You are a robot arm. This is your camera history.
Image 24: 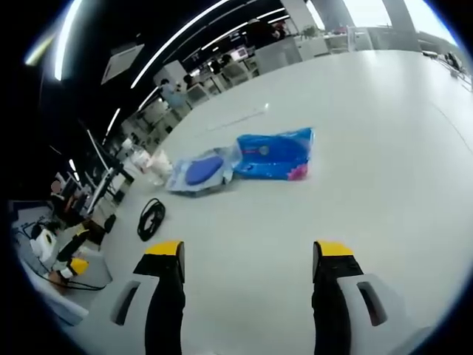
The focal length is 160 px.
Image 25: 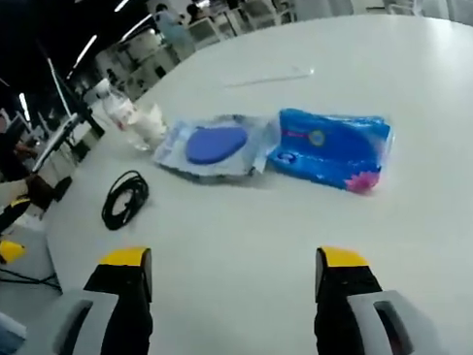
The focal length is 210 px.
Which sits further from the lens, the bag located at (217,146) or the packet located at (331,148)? bag
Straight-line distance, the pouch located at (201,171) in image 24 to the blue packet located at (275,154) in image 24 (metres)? 0.168
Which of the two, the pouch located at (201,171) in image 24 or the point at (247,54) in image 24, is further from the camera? point at (247,54) in image 24
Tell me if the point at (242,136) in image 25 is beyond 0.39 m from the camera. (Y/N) N
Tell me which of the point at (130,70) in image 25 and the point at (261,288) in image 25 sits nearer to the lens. point at (261,288) in image 25
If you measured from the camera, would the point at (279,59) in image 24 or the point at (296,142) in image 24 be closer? point at (296,142) in image 24
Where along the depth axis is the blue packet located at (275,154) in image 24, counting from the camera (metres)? 0.245
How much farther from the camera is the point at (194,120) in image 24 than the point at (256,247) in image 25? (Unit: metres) 0.615
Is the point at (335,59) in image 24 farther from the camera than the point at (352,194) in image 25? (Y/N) Y
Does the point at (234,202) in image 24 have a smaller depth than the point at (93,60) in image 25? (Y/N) Y
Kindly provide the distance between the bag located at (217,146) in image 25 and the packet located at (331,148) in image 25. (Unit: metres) 0.157
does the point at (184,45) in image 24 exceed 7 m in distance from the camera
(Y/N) N
